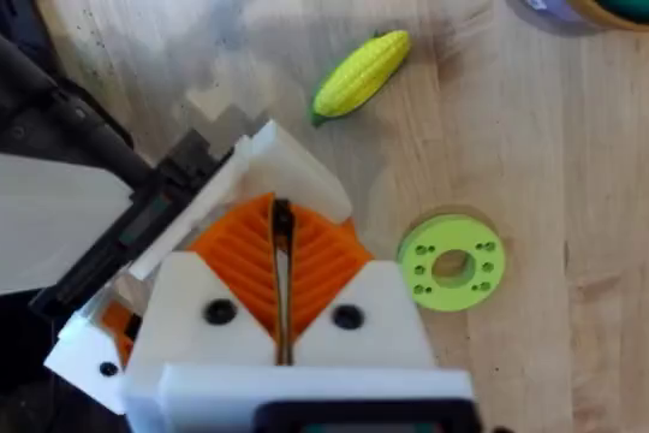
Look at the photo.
[INFO] the yellow vegetable end-to-end length: 9.2 cm.
[INFO] the yellow vegetable width (real): 3.3 cm.
[INFO] the yellow vegetable depth (from camera): 31.9 cm.
[INFO] real distance the yellow vegetable at (357, 78) to the green disc at (448, 292): 20.5 cm.
